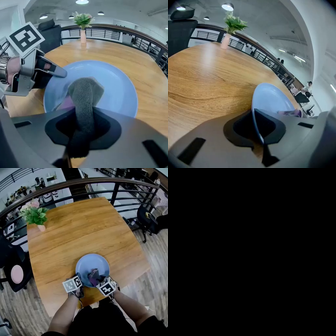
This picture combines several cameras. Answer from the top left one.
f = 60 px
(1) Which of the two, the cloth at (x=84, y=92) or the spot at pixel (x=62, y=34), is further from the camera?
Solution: the spot at pixel (x=62, y=34)
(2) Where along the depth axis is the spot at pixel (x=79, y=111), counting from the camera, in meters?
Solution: 0.081 m
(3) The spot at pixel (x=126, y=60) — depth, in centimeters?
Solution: 29.1 cm
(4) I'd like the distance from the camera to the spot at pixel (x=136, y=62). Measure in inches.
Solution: 11.1 in
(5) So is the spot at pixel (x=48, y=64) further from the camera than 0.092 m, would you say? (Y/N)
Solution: Y
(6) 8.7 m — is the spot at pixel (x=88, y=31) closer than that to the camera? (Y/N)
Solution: Y
